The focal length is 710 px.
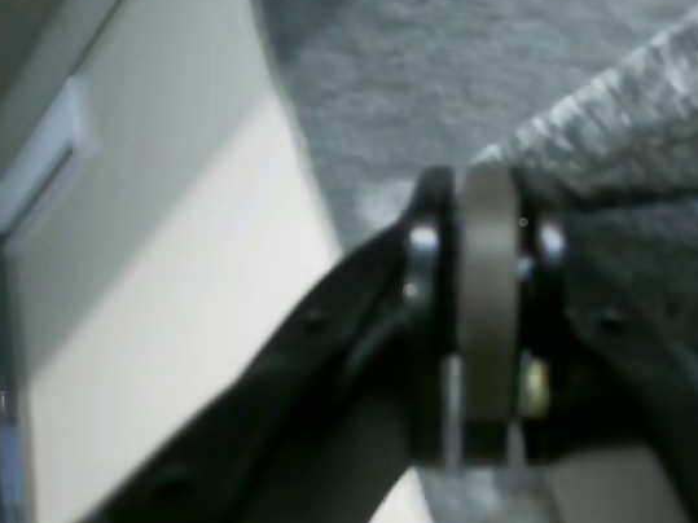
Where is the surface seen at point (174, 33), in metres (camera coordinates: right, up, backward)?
(-0.092, 0.124, -0.408)

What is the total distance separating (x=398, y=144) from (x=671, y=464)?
22.2 centimetres

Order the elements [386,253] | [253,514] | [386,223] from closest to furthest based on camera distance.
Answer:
[253,514] → [386,253] → [386,223]

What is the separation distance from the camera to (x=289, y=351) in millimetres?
84

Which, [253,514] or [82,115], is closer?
[253,514]

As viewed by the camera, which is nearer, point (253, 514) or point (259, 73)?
point (253, 514)

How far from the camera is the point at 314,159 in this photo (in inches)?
12.09

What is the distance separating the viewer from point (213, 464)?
0.225 ft

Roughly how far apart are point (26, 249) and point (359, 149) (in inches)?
12.17

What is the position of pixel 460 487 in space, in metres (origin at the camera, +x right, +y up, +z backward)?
(0.037, -0.075, -0.229)

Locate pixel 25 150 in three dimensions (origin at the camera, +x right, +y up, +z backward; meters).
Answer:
(-0.212, 0.074, -0.521)

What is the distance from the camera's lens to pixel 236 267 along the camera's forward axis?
34.0 cm

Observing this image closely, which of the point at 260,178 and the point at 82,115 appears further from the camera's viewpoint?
the point at 82,115

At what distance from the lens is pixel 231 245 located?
0.346m

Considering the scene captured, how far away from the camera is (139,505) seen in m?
0.065

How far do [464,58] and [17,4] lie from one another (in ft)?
1.170

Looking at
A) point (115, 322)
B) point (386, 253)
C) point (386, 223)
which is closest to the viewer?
point (386, 253)

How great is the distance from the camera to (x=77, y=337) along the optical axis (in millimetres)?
443

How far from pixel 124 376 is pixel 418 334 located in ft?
1.089

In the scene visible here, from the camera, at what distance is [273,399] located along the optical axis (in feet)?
0.250

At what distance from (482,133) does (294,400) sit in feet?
0.607

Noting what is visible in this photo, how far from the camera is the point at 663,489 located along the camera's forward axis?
0.200 ft
